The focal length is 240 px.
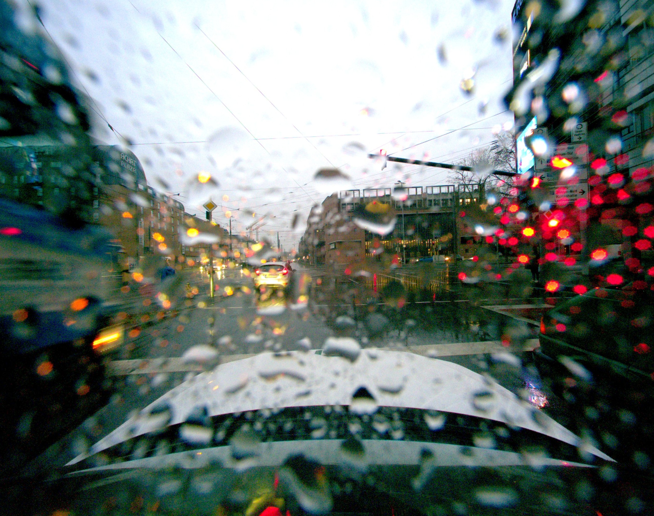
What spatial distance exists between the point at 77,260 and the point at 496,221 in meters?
16.0

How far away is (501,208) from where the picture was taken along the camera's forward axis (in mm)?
13219

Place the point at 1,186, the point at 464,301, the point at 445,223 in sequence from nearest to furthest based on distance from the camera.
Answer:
the point at 1,186
the point at 464,301
the point at 445,223

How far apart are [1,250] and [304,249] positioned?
7832cm

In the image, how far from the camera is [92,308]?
174 cm

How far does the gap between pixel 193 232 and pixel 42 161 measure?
9.73 metres

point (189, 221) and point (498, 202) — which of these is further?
point (498, 202)

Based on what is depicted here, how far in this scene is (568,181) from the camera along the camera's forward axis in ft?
38.7

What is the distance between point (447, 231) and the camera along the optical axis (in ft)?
209

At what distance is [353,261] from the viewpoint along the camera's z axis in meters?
66.6

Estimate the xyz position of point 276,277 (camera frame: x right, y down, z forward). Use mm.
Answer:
(-2452, 900, 10895)

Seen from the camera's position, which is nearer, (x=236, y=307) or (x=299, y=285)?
(x=236, y=307)

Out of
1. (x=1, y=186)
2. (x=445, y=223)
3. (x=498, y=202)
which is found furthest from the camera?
(x=445, y=223)

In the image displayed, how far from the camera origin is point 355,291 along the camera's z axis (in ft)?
36.5

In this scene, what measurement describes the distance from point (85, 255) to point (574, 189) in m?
17.0

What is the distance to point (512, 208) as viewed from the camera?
13.0m

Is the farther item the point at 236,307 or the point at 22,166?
the point at 236,307

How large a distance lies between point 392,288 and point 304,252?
1670 inches

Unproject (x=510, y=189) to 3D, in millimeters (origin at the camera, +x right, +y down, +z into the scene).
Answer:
(9416, -3489, 12901)

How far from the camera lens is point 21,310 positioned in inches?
55.2

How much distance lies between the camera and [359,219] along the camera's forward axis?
6653 centimetres

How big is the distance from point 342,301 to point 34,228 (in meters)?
7.57

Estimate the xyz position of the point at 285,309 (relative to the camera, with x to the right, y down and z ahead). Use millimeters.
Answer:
(-2059, 2301, 10857)
